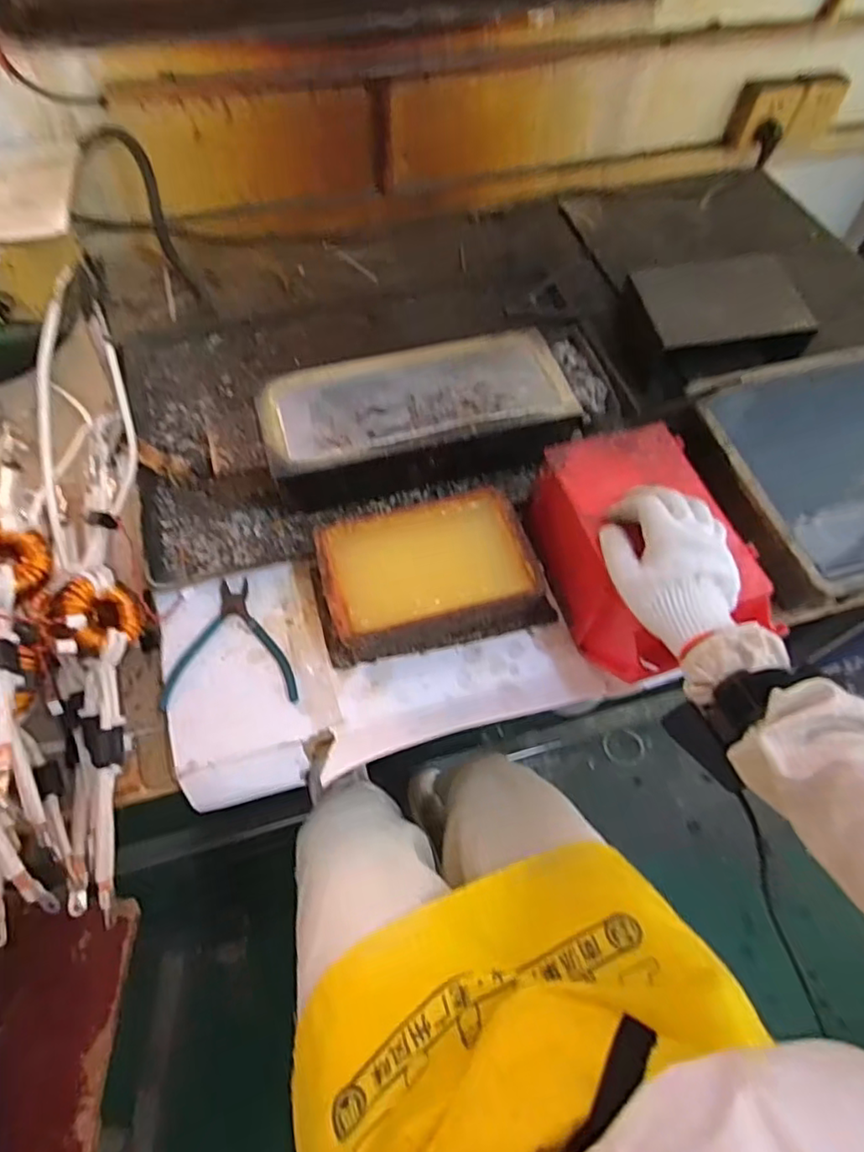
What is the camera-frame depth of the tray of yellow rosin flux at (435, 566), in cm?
61.6
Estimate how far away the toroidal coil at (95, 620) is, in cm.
57.0
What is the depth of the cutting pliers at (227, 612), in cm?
61.1
